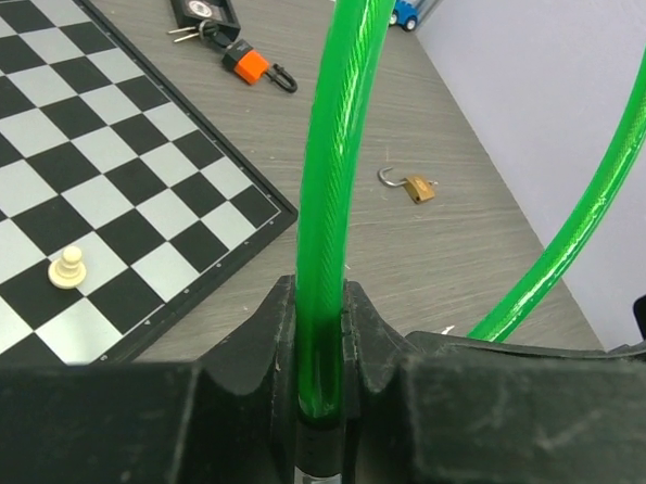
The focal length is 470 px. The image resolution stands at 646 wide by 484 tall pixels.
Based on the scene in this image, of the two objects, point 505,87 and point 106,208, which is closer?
point 106,208

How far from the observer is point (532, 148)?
72.4cm

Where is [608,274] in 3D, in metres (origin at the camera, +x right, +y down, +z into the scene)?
(0.398, 0.045, 0.648)

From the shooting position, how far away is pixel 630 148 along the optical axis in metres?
0.195

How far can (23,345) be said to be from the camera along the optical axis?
270 millimetres

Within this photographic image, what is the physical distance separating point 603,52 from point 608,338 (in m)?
0.397

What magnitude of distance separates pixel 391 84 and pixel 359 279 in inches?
14.68

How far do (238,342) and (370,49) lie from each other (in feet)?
0.215

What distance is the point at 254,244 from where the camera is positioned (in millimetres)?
395

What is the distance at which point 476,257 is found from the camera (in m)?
0.585

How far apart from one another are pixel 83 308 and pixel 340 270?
0.807 ft

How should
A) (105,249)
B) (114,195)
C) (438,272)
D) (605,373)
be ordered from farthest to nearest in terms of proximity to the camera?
1. (438,272)
2. (114,195)
3. (105,249)
4. (605,373)

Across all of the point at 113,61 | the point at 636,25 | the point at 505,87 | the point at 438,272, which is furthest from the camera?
the point at 505,87

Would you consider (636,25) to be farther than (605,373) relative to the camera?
Yes

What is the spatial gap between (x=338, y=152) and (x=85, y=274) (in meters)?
0.261

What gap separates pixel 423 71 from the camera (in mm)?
789

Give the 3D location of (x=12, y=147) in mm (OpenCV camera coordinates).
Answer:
(-218, -67, 327)

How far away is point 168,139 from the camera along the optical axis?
1.325 ft

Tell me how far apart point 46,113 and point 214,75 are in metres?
0.196

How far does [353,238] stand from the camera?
1.603ft

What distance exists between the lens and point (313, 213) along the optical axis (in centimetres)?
10.4

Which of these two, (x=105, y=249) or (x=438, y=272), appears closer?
(x=105, y=249)

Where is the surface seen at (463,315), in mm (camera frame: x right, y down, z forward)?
(154, 80, 515)
